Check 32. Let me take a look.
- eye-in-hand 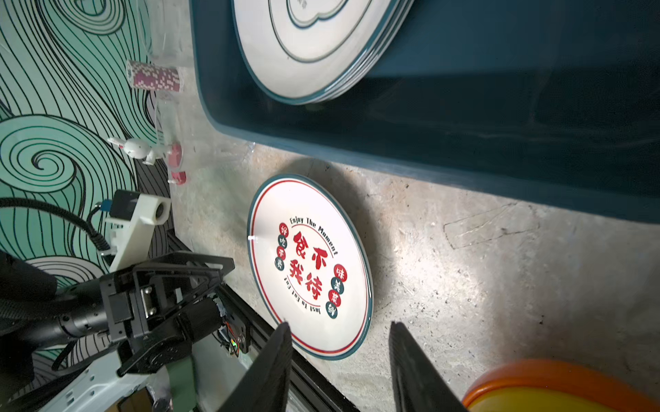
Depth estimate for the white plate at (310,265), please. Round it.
28 cm
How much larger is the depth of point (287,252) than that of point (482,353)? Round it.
13 cm
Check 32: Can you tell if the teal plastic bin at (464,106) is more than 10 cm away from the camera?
yes
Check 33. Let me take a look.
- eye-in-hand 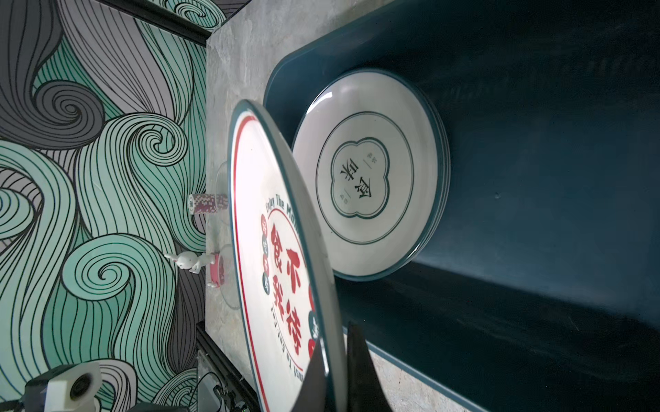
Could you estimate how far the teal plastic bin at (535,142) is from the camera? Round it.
17 cm
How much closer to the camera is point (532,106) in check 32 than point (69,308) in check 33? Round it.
36 cm
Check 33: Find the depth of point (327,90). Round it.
25 cm
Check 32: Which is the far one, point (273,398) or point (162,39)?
point (162,39)
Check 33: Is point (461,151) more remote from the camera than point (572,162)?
yes
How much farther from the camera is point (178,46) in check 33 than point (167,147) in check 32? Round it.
10 cm
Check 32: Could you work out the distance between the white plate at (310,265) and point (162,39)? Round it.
51 cm
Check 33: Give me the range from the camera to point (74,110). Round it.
46 cm
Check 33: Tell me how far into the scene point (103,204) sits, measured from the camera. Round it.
51 cm
